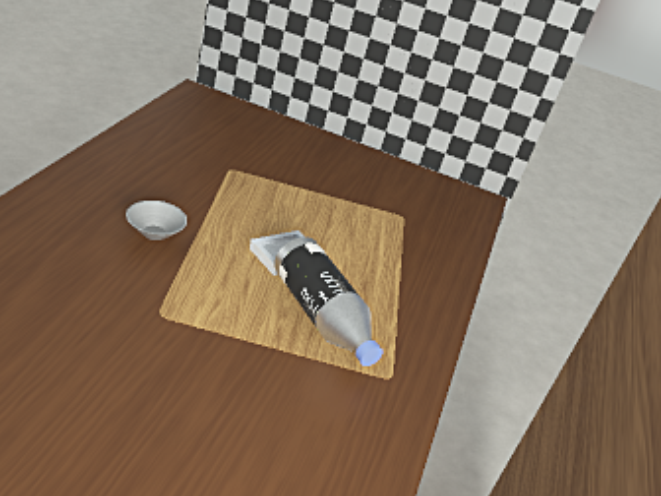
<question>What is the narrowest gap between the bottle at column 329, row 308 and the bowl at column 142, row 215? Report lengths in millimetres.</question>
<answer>136 mm</answer>
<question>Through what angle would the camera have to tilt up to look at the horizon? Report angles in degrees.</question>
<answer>33°</answer>
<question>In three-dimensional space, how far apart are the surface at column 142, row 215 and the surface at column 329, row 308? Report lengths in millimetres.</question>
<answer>320 mm</answer>
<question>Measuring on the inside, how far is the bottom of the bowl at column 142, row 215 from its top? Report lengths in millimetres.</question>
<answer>26 mm</answer>
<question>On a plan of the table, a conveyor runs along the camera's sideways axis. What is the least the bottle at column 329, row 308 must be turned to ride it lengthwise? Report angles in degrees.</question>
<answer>61°</answer>
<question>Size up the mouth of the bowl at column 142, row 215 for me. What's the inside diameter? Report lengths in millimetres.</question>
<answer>79 mm</answer>
